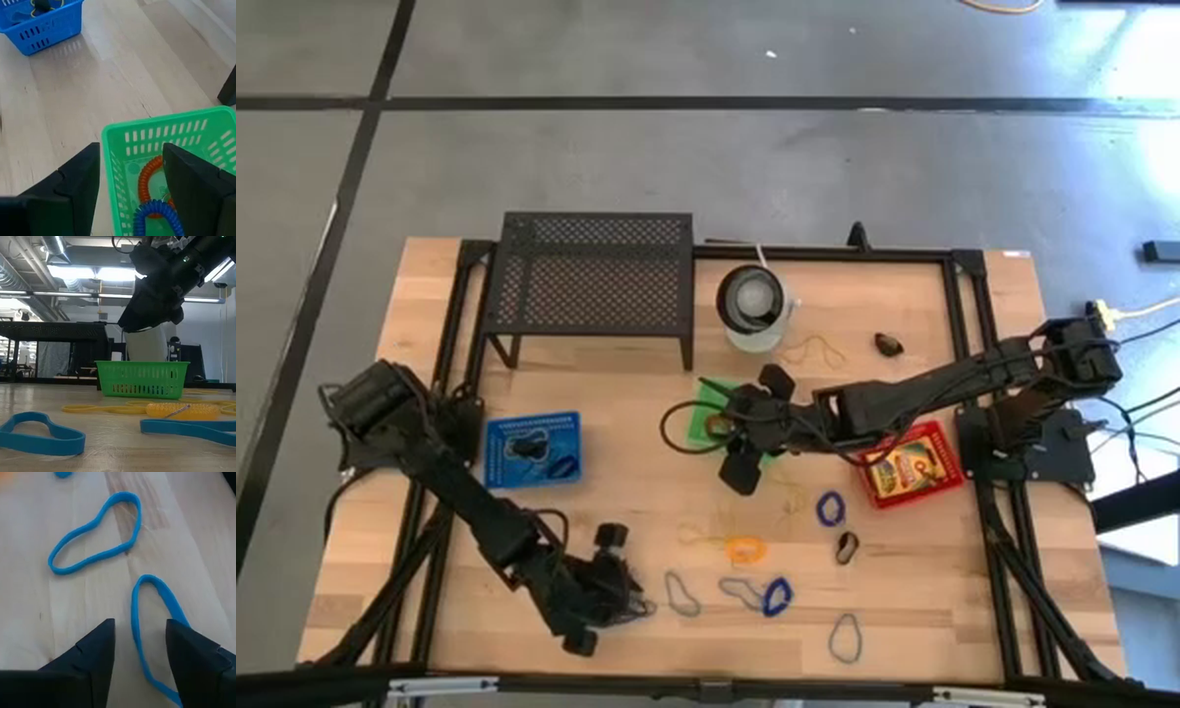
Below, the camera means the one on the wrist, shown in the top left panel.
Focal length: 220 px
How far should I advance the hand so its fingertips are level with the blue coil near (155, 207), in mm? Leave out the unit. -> 41
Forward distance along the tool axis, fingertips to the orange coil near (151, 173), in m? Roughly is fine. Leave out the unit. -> 0.08
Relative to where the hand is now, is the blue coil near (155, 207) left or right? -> right
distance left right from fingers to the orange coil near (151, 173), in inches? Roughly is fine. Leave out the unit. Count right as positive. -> 1
